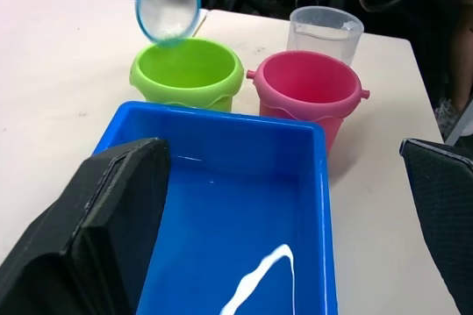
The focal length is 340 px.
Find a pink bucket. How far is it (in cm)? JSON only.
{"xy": [302, 84], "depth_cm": 38.3}
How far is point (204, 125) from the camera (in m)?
0.310
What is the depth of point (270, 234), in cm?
29.7
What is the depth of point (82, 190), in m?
0.064
